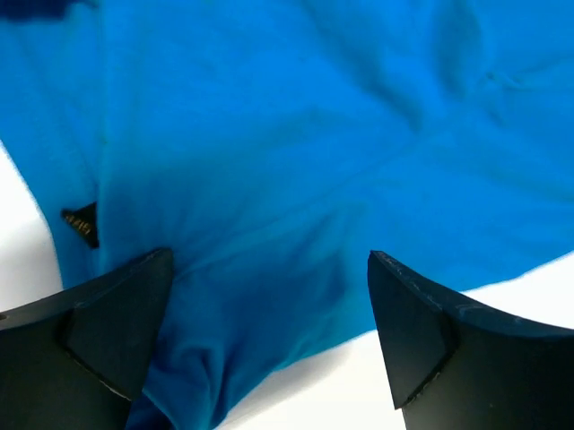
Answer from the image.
[request] I'm checking: point [340, 135] further than 110 millimeters from the camera? Reply YES or NO.
[reply] YES
[request] distance from camera to point [77, 227]?
[reply] 134 millimeters
[request] Tell me how far it is between point [117, 333] and point [88, 72].
[reply] 95 millimeters
[request] How distant is point [340, 135] from point [104, 142]?
[reply] 104 millimeters
